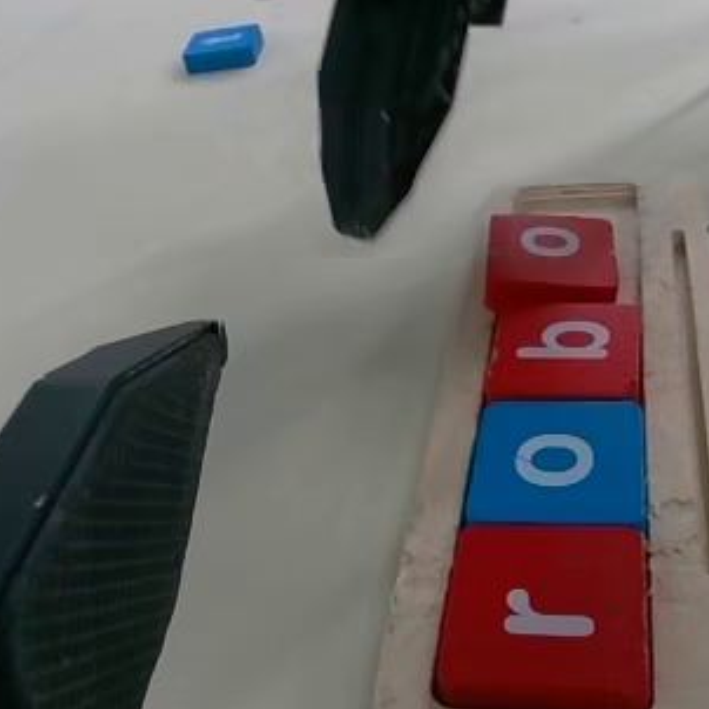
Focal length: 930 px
In image terms, the vertical direction the blue block located at 552,461 must move to reach the red block located at 548,602 is down.
With the camera unmoved, the horizontal direction the blue block located at 552,461 must move in to be centred is left.
Centring the red block located at 548,602 horizontally in the photo means moving it to the left.
